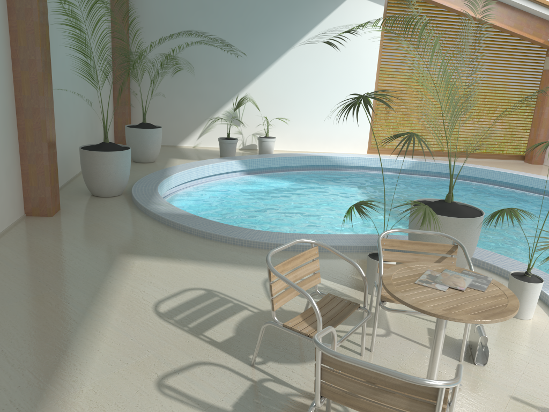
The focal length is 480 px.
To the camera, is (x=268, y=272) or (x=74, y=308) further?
(x=74, y=308)

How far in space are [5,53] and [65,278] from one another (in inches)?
99.3

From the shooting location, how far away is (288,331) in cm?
275

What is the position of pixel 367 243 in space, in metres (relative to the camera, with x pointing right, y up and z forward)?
(0.99, -0.40, 5.05)

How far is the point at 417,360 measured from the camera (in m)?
3.15

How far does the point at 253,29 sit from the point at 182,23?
1.49 metres

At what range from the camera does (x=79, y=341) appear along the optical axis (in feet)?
10.2

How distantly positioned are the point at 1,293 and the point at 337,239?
316 cm

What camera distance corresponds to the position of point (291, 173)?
992 cm

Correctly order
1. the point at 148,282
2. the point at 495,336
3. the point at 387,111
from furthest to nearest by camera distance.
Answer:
1. the point at 387,111
2. the point at 148,282
3. the point at 495,336

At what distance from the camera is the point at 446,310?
2311 mm

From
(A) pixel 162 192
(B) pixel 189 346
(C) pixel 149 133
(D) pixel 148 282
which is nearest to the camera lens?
(B) pixel 189 346

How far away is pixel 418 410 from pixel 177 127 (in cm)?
945

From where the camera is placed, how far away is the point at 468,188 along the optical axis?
31.5 ft

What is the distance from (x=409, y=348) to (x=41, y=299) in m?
2.75

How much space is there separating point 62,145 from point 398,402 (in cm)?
618

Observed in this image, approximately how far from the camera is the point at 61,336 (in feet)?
10.4

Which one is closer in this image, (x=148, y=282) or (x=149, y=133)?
(x=148, y=282)

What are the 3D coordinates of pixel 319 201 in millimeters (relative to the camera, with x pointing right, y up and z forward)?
(753, 76, 7902)

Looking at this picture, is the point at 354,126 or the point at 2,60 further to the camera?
the point at 354,126

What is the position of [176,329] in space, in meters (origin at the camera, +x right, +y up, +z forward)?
(-0.69, -0.86, 3.34)

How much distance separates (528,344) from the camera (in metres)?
3.44

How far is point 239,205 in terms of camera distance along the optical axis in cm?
736
